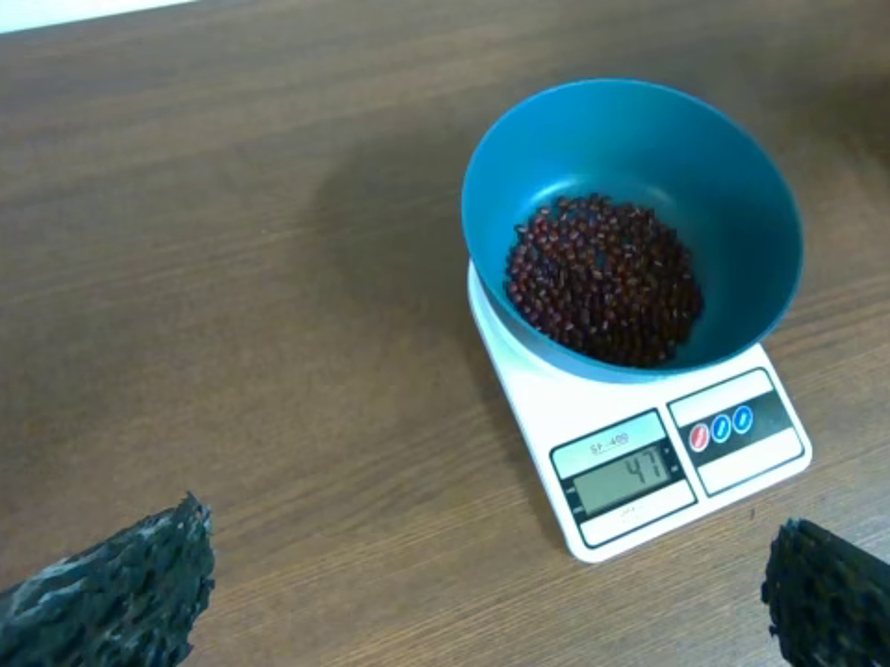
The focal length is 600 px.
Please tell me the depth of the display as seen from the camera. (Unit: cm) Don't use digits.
thirty-two centimetres
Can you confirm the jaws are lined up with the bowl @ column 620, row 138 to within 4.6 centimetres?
no
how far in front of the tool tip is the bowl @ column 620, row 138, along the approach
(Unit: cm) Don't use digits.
thirty centimetres
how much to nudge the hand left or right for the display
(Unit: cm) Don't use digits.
right: seven centimetres
